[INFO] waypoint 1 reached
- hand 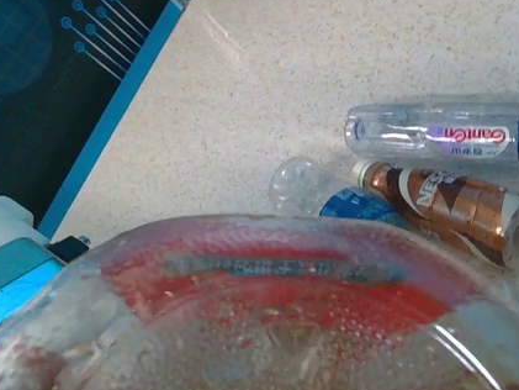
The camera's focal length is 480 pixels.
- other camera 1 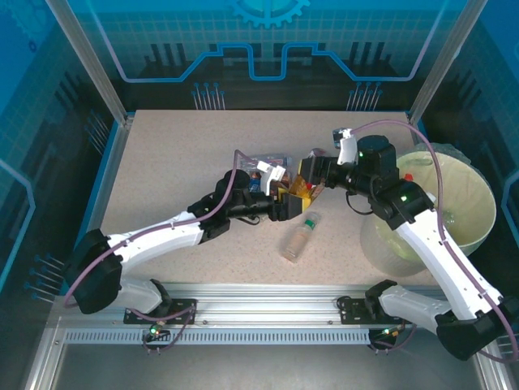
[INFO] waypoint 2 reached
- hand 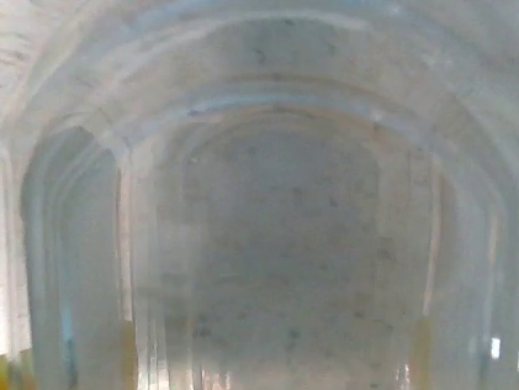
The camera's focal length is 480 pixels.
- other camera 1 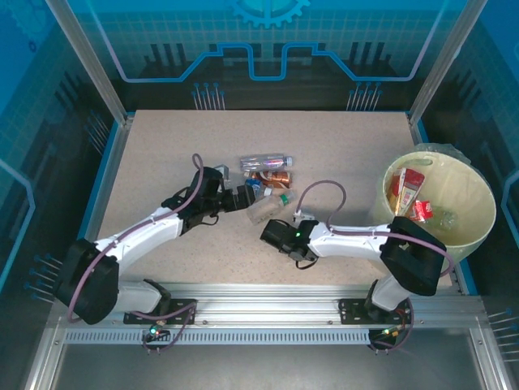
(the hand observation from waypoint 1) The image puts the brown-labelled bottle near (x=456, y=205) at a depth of 35.7 centimetres.
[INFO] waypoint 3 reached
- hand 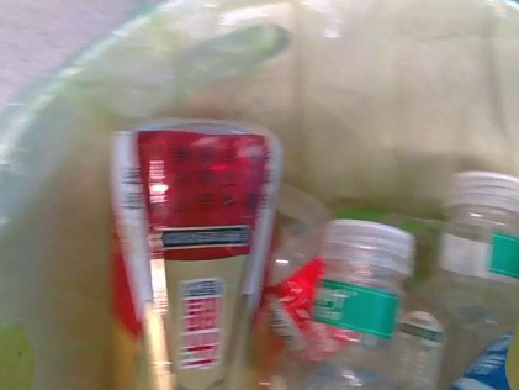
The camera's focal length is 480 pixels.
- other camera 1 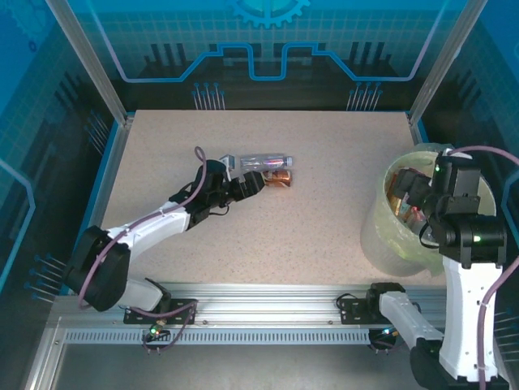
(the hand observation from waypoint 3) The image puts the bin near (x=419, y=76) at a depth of 23.1 centimetres.
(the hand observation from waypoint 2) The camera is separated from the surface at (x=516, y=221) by 11.6 centimetres.
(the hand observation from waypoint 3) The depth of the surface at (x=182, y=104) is 22.5 centimetres.
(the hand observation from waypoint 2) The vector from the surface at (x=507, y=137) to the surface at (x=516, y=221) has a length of 2.0 centimetres.
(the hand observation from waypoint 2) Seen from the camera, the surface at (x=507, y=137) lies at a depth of 11.5 centimetres.
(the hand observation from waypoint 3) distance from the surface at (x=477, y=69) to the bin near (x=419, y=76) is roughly 2.7 centimetres
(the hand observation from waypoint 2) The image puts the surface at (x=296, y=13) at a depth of 11.4 centimetres.
